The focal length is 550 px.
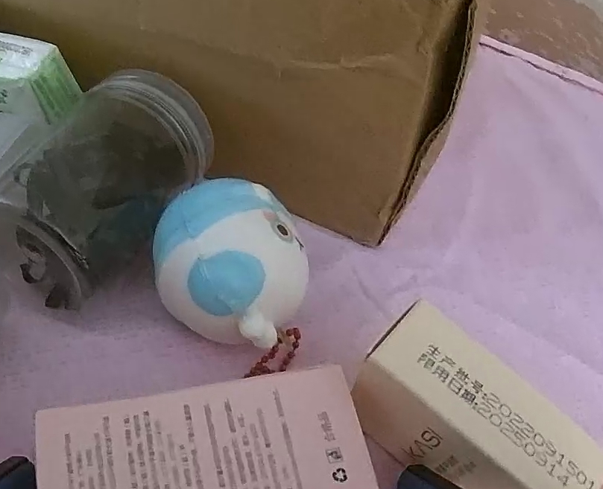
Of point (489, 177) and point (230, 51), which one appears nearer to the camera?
point (230, 51)

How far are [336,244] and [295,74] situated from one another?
0.222 ft

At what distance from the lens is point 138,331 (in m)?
0.170

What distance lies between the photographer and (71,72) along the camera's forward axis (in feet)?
0.606

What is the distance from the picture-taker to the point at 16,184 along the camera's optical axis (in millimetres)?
155

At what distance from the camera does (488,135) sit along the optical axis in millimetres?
275

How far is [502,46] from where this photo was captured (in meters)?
0.362

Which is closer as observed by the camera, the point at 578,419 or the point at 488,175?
the point at 578,419

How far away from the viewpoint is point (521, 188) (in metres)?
0.250

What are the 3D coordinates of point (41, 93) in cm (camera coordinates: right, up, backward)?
(-8.7, 5.6, -17.3)

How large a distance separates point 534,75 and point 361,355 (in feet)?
0.866

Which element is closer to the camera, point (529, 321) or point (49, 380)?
point (49, 380)

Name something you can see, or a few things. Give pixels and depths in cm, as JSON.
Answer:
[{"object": "open cardboard box", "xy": [238, 36], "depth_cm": 16.3}, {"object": "blue-and-white plush toy", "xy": [229, 268], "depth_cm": 14.2}, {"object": "cream box", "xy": [492, 432], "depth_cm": 12.0}, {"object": "pink box", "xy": [205, 467], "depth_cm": 11.8}]

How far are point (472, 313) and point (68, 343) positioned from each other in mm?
140

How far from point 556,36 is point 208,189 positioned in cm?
39.2

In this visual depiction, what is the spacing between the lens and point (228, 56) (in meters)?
0.170

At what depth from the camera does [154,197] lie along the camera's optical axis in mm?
172

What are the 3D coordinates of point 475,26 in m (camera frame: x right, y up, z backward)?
(0.051, 0.063, -0.145)
